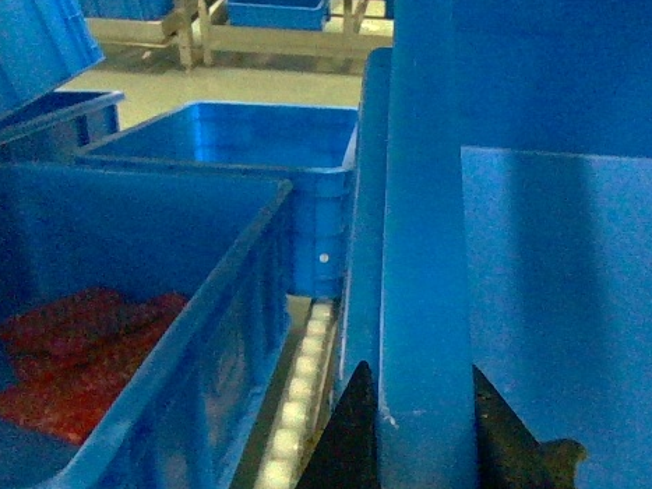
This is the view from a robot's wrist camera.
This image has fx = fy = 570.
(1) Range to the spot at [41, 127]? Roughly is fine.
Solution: 84 cm.
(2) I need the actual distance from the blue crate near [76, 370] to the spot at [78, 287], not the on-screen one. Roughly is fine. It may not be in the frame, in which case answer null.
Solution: 18 cm.
